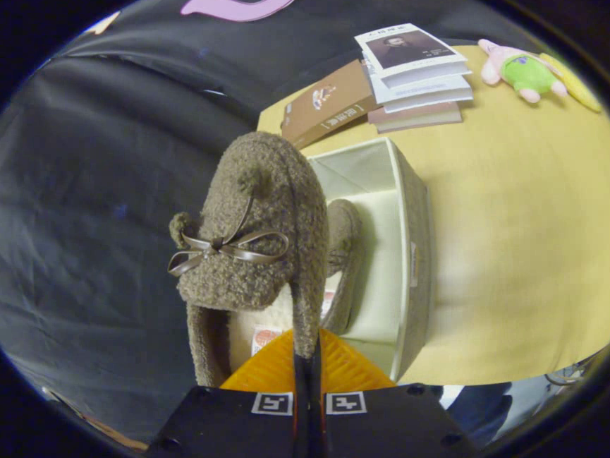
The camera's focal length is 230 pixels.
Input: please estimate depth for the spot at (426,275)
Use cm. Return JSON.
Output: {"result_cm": 24.5}
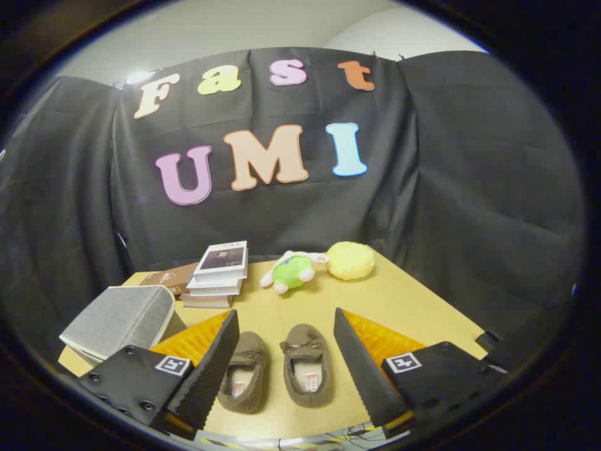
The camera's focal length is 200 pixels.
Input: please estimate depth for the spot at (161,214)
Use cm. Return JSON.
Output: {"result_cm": 92.6}
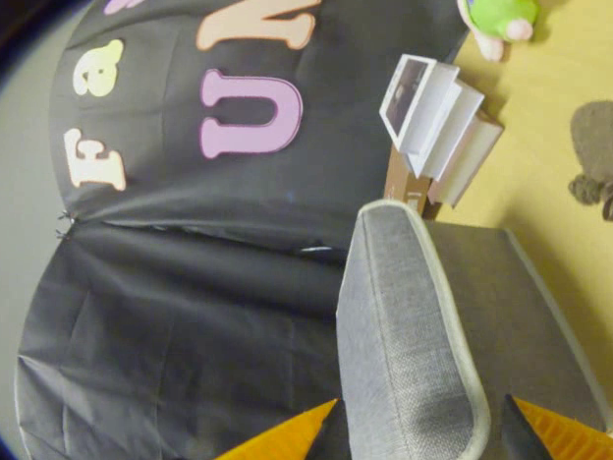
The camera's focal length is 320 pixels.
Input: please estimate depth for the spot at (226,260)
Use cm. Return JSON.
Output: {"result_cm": 111.7}
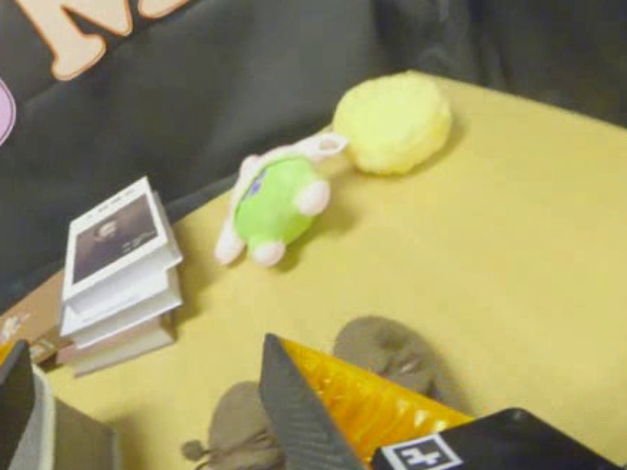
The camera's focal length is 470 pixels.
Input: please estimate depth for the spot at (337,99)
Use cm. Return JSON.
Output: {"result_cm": 91.2}
